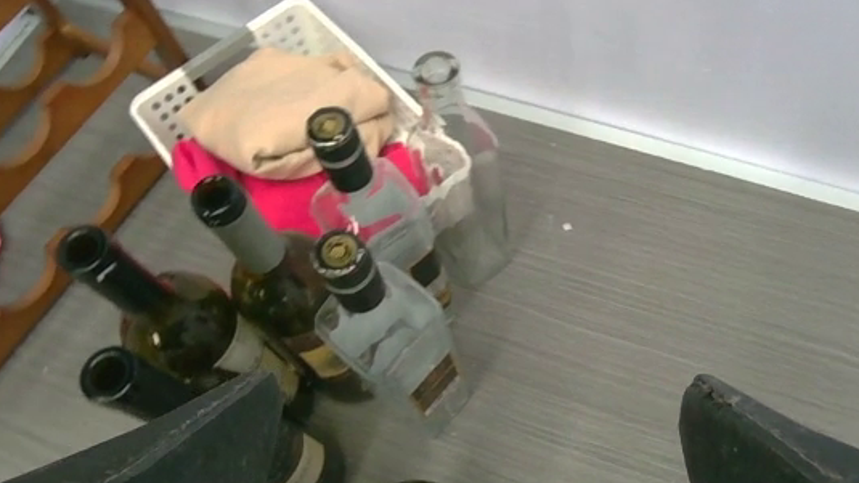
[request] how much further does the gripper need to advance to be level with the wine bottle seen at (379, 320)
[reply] Something like 0.173 m.
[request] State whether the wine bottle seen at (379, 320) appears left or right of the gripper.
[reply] Left, no doubt.
